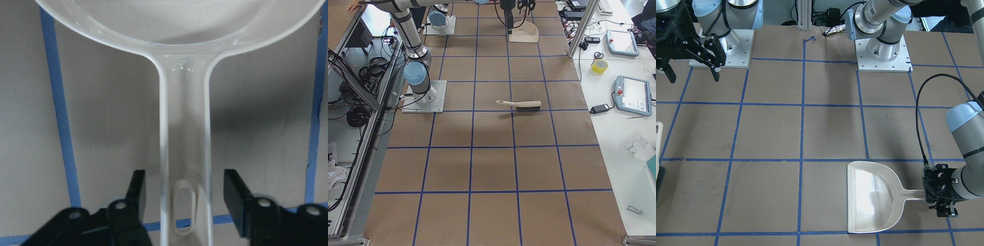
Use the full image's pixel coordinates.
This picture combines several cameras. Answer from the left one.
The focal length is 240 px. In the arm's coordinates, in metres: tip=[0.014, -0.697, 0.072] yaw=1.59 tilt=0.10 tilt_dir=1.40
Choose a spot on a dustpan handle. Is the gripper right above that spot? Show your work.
Dustpan handle: at (184, 128)
Going straight down, the gripper lands at: (185, 179)
Gap right in the picture ~ 0.002 m
Gap up in the picture ~ 0.032 m
Picture right, in the arm's axes = (cos(yaw), sin(yaw)) = (cos(1.59), sin(1.59)) = (-0.019, 1.000)
Picture up, in the arm's axes = (-sin(yaw), cos(yaw)) = (-1.000, -0.019)
Move = gap right * picture right + gap up * picture up = 0.002 * (-0.019, 1.000) + 0.032 * (-1.000, -0.019) = (-0.032, 0.001) m
Goal = tip + move = (0.014, -0.697) + (-0.032, 0.001) = (-0.018, -0.696) m
Distance to move = sqrt((-0.032)**2 + 0.001**2) = 0.032 m
Lined up (within 0.02 m)? 0.032 >= 0.02, so no
